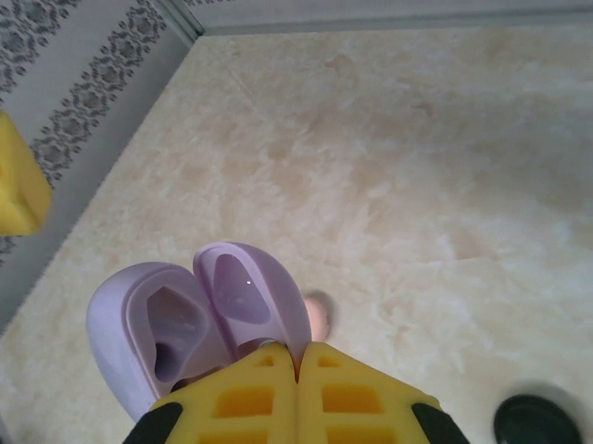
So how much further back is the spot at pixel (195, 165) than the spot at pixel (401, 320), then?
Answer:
approx. 23.2 centimeters
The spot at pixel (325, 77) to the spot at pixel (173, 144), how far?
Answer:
approx. 27.2 centimeters
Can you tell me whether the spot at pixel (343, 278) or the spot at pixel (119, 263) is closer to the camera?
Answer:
the spot at pixel (343, 278)
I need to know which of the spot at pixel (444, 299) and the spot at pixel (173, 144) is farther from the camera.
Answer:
the spot at pixel (173, 144)
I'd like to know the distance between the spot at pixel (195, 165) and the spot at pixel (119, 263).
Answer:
approx. 18.2 centimeters
